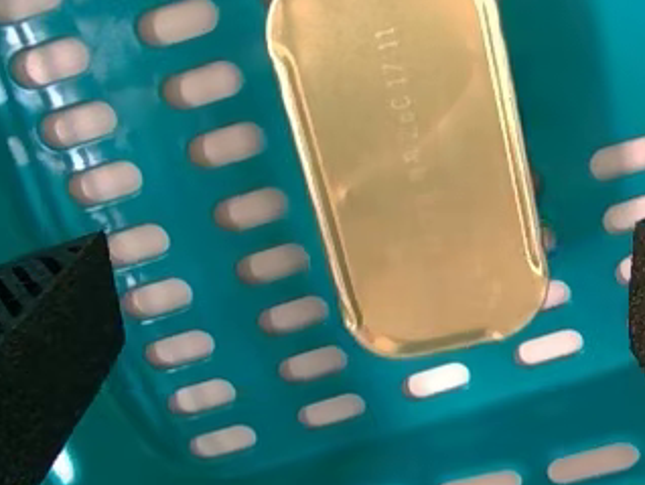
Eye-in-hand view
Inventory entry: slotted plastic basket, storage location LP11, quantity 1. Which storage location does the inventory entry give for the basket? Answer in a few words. Location LP11
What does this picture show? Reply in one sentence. A gold-coloured metal tin with rounded corners lies in a teal plastic basket with rows of oblong slots, with black gripper fingers at the left and right edges.
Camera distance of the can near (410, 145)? Approximately 16.7 cm.
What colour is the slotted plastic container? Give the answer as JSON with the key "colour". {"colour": "teal"}
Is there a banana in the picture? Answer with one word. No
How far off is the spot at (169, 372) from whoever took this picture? Approximately 25.1 cm.
